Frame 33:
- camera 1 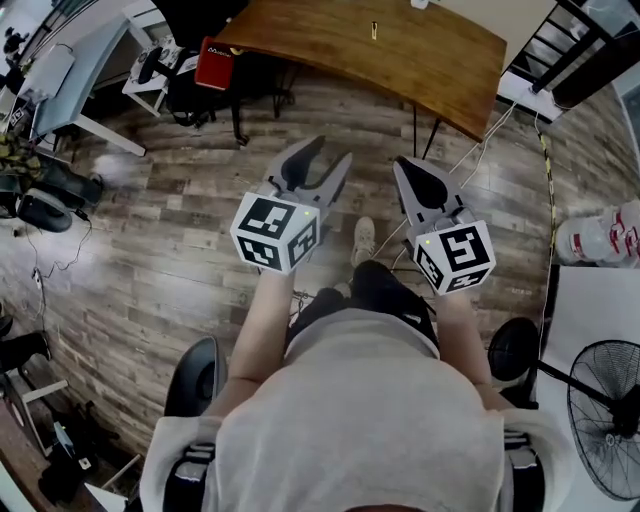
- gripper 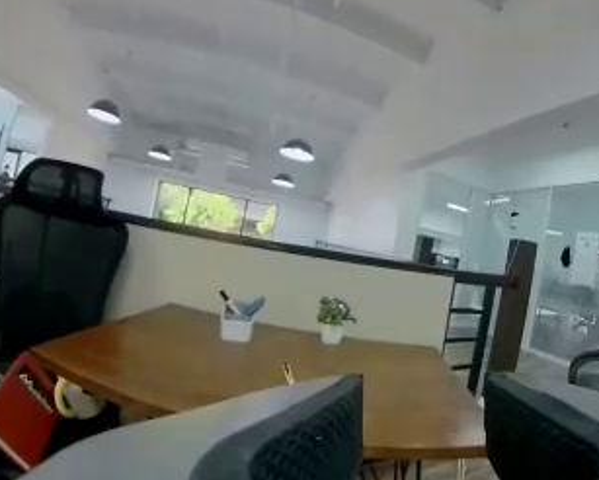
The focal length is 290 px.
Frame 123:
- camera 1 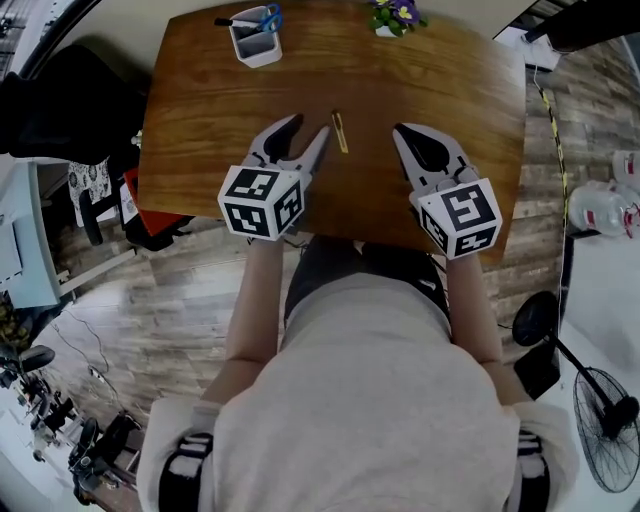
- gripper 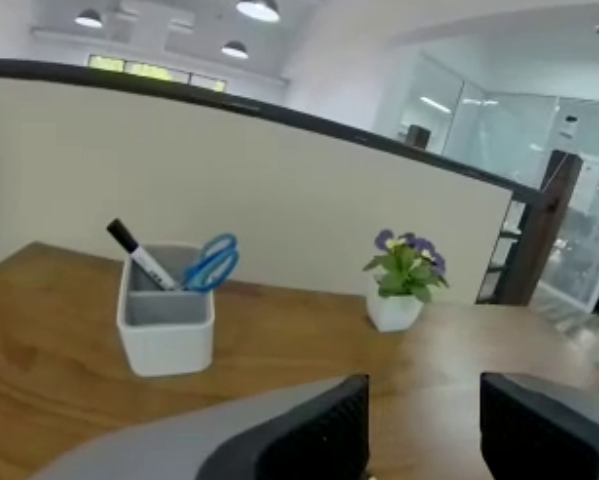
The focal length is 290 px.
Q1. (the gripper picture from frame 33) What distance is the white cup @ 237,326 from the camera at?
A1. 2.9 ft.

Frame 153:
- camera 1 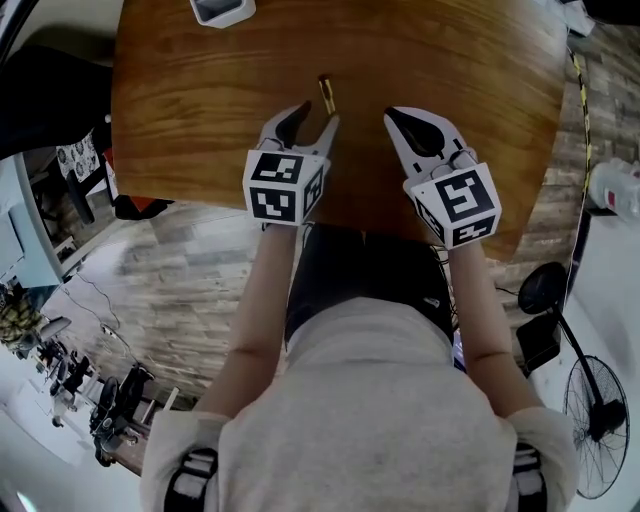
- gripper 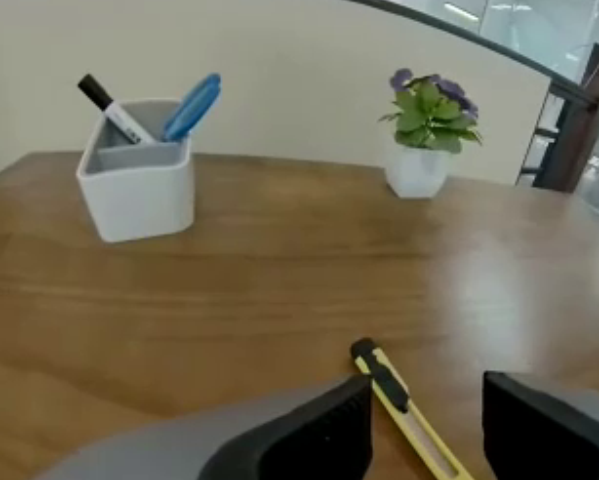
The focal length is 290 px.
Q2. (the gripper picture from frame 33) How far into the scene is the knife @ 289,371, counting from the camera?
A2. 2.4 ft.

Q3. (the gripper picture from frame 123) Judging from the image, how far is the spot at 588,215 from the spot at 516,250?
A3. 7.5 ft.

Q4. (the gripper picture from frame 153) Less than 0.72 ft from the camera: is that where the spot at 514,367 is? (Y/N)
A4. Y.

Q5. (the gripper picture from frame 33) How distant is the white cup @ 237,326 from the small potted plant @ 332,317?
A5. 0.9 ft.

